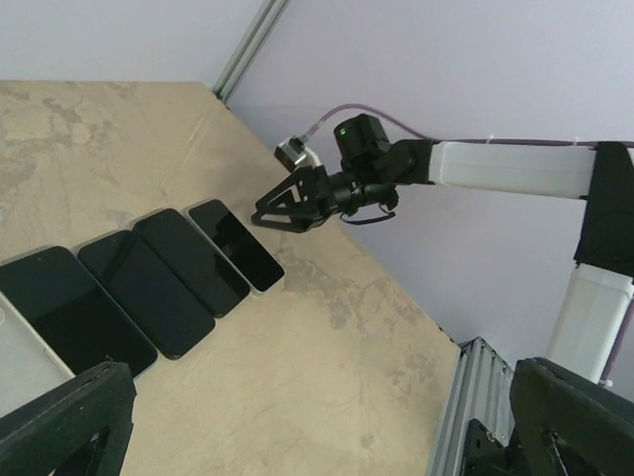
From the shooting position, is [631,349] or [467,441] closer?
[467,441]

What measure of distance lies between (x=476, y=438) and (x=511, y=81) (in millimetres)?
550

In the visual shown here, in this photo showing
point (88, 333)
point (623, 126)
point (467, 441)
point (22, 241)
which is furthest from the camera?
point (623, 126)

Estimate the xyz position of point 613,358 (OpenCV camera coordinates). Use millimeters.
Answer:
(292, 118, 404)

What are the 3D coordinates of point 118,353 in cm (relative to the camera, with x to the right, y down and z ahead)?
(-17.5, 10.2, 36.1)

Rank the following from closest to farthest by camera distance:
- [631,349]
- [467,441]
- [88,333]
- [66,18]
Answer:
[88,333] < [66,18] < [467,441] < [631,349]

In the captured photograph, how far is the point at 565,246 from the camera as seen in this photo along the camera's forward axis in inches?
27.61

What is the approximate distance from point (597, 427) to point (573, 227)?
2.398ft

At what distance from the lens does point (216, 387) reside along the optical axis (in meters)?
0.41

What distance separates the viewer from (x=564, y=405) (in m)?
0.07

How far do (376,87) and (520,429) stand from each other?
2.384ft

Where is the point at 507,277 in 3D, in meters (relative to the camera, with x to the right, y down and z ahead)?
(0.350, 0.073, 0.757)

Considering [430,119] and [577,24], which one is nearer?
[577,24]

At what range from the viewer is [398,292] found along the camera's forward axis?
29.51 inches

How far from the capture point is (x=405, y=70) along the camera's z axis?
2.348 ft

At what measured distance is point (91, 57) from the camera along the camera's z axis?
0.57 metres

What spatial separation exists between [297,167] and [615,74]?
48.8cm

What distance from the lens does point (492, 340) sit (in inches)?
31.78

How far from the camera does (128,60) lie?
24.52 inches

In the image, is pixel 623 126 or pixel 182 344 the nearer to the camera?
pixel 182 344

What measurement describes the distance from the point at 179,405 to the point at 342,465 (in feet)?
0.62

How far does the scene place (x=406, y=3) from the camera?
0.68m

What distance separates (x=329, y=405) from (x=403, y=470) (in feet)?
0.39
